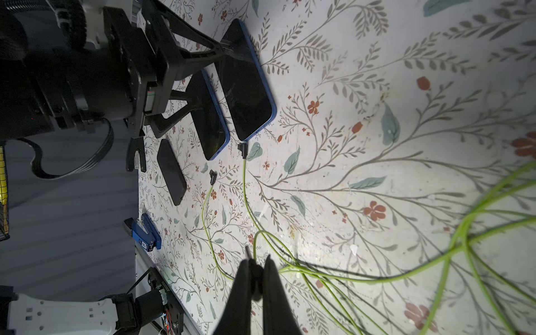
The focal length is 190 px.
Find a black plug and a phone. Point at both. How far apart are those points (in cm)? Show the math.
Black plug: pixel (243, 145), depth ≈ 26.1 cm
Phone: pixel (243, 79), depth ≈ 25.2 cm
Gap across the image ≈ 8.2 cm
Depth gap = 26.1 − 25.2 = 0.9 cm
Distance = √(gap across the image² + depth gap²) = √(8.2² + 0.9²) = 8.2 cm
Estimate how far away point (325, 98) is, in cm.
18.4
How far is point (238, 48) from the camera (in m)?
0.25
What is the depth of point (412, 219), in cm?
14.2
